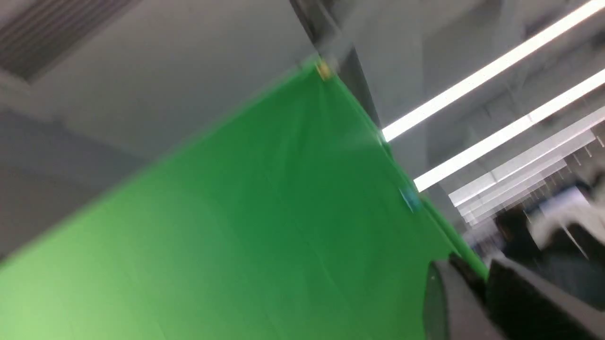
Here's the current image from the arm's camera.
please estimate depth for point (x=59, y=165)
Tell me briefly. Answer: Measured from the camera, point (x=59, y=165) is 2.02 metres away.
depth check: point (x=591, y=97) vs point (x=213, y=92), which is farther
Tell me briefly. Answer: Comparing how far point (x=591, y=97) and point (x=213, y=92) are from the camera, the farther is point (x=591, y=97).
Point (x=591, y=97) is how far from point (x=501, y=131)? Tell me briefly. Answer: As the crow flies, point (x=501, y=131) to point (x=591, y=97) is 0.96 metres.
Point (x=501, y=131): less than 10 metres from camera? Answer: Yes
